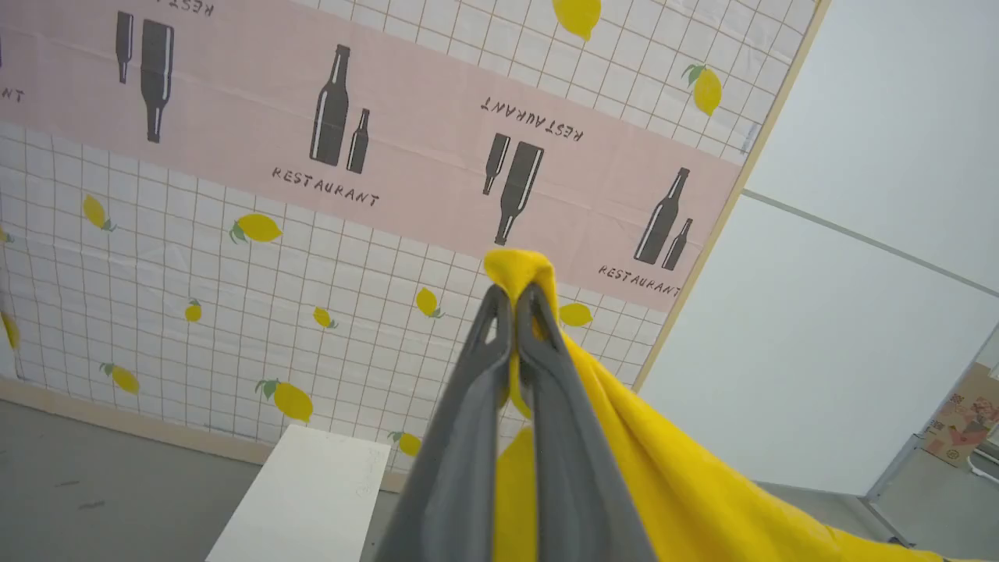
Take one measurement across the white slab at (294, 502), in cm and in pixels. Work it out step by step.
Real span ≈ 22.2 cm
Edges: (247, 492), (370, 519)
Span in pixels = √((370 - 247)² + (519 - 492)²) = 126 px
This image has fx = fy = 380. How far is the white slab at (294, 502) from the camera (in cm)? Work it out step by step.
Distance from the camera = focal length · real span / span in pixels = 380 · 22.2 / 126 = 67.0 cm
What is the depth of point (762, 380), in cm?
108.5
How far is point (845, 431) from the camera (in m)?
1.19
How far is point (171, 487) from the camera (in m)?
0.74
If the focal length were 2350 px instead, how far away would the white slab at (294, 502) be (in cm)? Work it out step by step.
Distance from the camera = focal length · real span / span in pixels = 2350 · 22.2 / 126 = 414.0 cm
